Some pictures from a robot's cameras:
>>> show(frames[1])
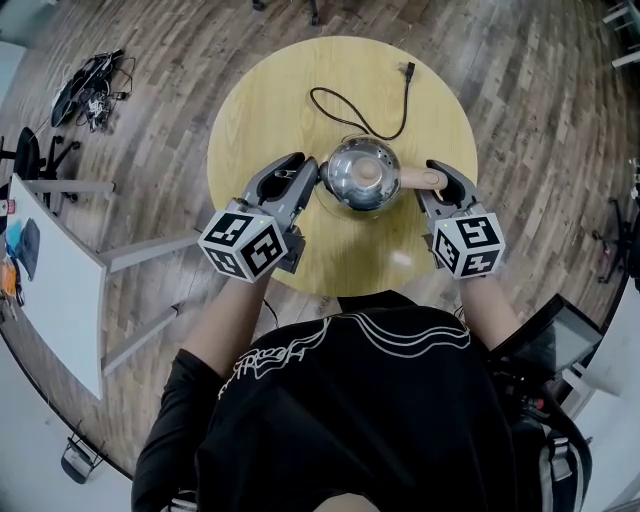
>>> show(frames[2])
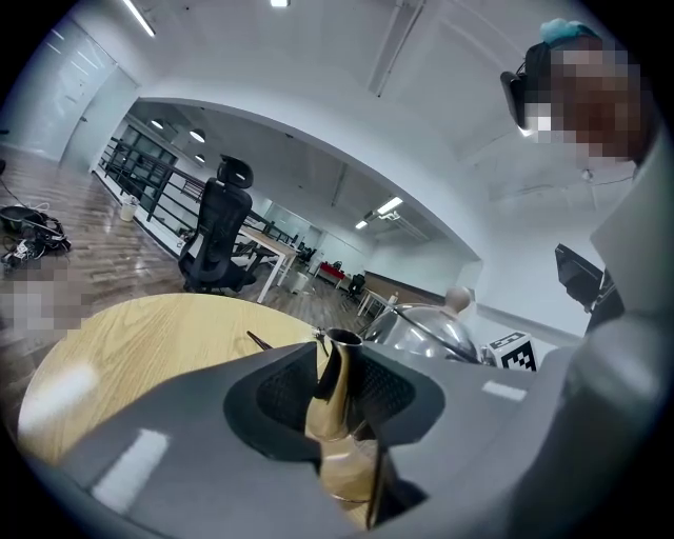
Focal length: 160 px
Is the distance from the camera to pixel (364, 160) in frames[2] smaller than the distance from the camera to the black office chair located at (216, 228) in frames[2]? No
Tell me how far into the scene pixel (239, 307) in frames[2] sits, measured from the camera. 0.34 m from the camera.
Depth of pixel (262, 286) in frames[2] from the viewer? It's 2.53 m away.
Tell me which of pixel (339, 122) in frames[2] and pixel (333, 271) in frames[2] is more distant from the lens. Farther: pixel (333, 271) in frames[2]
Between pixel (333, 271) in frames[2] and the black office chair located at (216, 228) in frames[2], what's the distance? Roughly 4.63 m.
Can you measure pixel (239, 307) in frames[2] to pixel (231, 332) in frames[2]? It's about 0.10 m.
